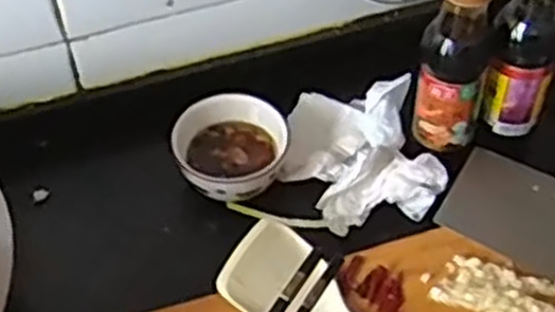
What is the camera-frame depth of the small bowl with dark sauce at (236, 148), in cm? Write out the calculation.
Edges: (170, 145), (287, 145)
Actual span across the line of sight ≈ 12.3 cm
Apparent span = 287 - 170 = 117 px
Focal length ≈ 830 px
Depth = focal length × actual span / apparent span = 830 × 12.3 / 117 = 87.3 cm
